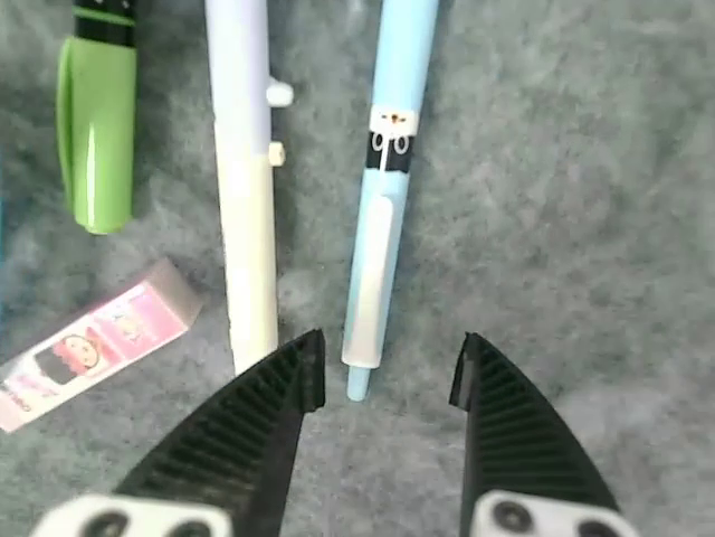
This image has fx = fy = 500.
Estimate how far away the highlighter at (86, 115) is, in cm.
10.1
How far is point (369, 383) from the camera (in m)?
0.142
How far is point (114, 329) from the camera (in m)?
0.117
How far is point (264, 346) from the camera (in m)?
0.128
